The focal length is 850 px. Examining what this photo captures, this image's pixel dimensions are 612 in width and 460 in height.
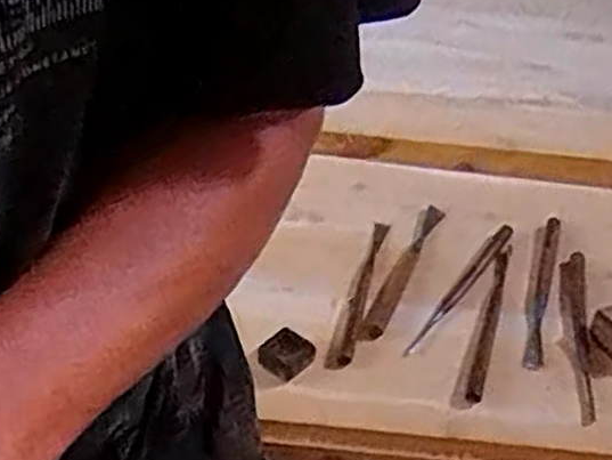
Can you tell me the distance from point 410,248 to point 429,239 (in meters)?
0.031

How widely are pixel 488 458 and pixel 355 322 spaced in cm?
22.3

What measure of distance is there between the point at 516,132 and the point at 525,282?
366 mm

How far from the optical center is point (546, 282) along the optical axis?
1087 millimetres

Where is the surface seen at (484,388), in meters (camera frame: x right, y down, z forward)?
(0.193, 0.172, 0.929)

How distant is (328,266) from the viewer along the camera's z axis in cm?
108.4

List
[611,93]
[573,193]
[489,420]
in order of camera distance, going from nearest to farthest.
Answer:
[489,420], [573,193], [611,93]

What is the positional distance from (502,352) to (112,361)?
29.21 inches

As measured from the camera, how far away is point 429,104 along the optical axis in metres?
1.424

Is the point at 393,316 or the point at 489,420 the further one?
the point at 393,316

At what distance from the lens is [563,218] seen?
1204 millimetres

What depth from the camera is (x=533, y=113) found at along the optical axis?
1377 millimetres

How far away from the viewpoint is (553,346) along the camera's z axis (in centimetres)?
98.4

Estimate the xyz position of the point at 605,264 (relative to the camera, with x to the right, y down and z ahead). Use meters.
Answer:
(0.386, 0.044, 1.117)

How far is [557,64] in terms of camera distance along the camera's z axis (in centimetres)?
154.6

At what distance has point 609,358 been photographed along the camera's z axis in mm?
992

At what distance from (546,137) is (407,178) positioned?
267mm

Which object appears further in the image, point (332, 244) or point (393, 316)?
point (332, 244)

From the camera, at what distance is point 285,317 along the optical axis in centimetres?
99.3

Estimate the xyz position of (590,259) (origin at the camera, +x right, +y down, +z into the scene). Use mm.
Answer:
(375, 39, 1141)

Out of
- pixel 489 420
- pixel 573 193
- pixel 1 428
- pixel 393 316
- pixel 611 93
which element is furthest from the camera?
pixel 611 93

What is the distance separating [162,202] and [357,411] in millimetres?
600

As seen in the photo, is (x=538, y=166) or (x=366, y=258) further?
(x=538, y=166)
